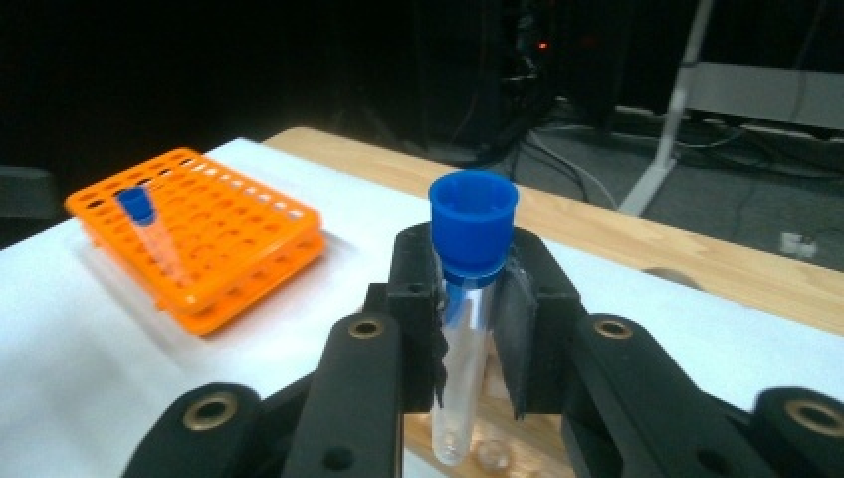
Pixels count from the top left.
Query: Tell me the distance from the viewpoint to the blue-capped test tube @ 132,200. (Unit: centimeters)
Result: Depth: 24.5 centimeters.
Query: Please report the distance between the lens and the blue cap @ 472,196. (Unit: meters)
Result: Looks like 0.072 meters.
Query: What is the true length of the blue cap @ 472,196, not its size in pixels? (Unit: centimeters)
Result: It measures roughly 1.8 centimeters.
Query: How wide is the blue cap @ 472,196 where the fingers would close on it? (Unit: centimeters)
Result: Close to 1.3 centimeters.
